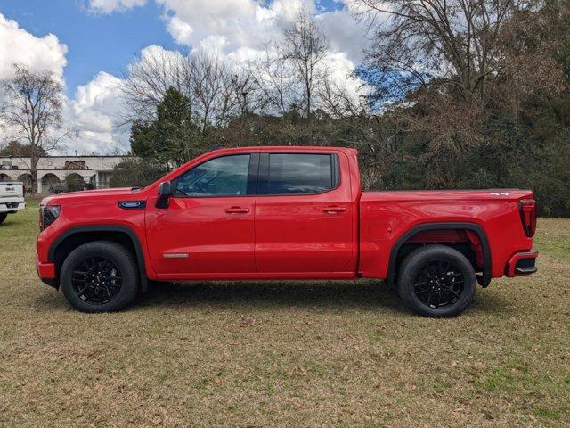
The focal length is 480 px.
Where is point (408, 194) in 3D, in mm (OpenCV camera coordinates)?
(1276, -198, 4926)

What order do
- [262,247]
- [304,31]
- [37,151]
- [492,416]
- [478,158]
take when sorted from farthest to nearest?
1. [37,151]
2. [304,31]
3. [478,158]
4. [262,247]
5. [492,416]

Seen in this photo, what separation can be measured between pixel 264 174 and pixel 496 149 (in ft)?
56.1

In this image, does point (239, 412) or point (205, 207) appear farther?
point (205, 207)

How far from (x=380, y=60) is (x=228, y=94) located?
38.3ft

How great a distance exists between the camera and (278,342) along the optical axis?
432cm

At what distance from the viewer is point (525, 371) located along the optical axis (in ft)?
12.1

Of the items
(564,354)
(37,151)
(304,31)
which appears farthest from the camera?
(37,151)

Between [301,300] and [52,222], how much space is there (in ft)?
9.64

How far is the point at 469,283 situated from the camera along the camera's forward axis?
15.9 feet

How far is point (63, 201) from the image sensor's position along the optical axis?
5.11 metres

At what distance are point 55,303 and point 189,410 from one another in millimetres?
3276

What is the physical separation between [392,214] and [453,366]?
5.32 ft

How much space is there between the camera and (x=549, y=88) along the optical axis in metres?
17.6

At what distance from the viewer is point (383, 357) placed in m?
3.98

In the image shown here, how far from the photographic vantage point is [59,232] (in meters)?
5.06

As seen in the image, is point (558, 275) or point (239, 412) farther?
point (558, 275)

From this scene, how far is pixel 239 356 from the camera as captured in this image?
4.03 metres

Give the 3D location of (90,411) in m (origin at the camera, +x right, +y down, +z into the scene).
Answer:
(-1.29, 1.31, 3.16)

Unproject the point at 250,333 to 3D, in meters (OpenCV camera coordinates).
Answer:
(-0.33, 1.15, 4.55)

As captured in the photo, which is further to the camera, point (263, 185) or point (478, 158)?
point (478, 158)

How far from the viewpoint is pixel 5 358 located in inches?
157

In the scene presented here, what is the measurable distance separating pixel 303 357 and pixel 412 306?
1524mm
